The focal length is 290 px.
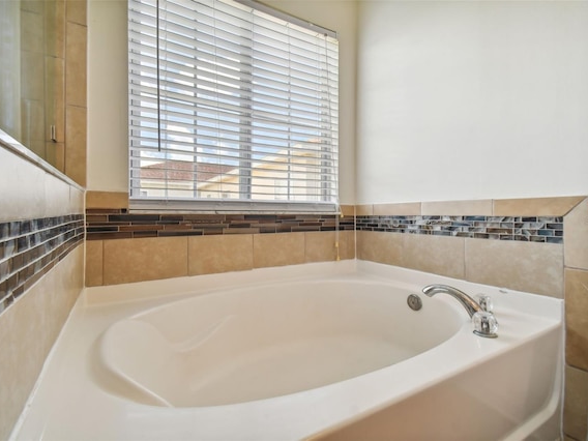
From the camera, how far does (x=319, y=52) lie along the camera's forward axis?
180 cm

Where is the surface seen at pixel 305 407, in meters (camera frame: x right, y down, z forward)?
(0.02, 0.34, 0.53)

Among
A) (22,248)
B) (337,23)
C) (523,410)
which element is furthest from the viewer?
(337,23)

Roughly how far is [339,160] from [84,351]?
5.11 feet

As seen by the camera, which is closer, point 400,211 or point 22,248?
point 22,248

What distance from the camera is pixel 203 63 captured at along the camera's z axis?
146 centimetres

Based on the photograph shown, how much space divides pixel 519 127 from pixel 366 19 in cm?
121

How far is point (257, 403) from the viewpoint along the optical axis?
548mm

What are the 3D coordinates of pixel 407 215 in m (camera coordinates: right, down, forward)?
(0.60, -0.02, 1.55)

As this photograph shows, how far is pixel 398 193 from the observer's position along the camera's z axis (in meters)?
1.60

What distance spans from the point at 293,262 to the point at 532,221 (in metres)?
1.10

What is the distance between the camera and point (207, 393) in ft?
3.79

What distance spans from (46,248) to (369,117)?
1698 mm

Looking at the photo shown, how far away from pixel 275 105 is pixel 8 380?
157 cm

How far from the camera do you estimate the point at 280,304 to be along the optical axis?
58.4 inches

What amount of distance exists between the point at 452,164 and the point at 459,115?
214 millimetres

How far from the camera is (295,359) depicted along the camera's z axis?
1395mm

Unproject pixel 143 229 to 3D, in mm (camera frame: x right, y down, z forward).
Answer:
(-692, 41, 1326)

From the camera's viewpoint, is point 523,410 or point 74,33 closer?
point 523,410

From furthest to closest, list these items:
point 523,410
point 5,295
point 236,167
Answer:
point 236,167 → point 523,410 → point 5,295

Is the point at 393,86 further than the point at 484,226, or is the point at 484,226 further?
the point at 393,86

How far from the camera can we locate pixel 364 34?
182 cm

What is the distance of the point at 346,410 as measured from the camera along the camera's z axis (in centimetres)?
52
